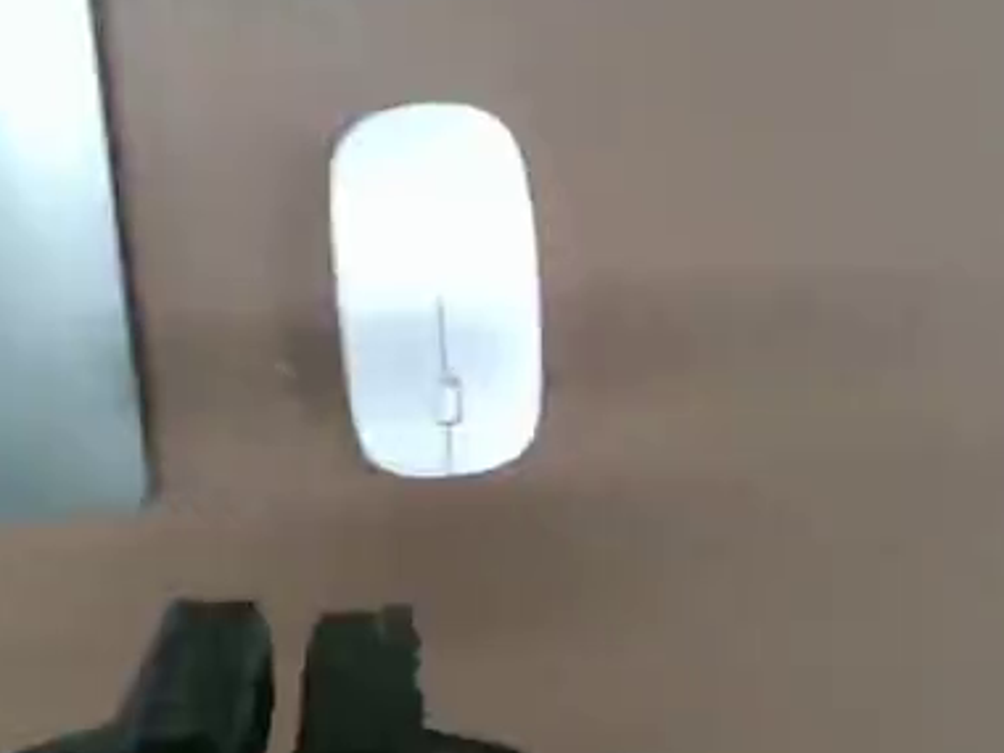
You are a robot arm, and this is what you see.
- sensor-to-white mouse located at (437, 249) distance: 29.9 cm
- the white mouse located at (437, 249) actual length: 11.1 cm
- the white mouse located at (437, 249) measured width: 5.9 cm
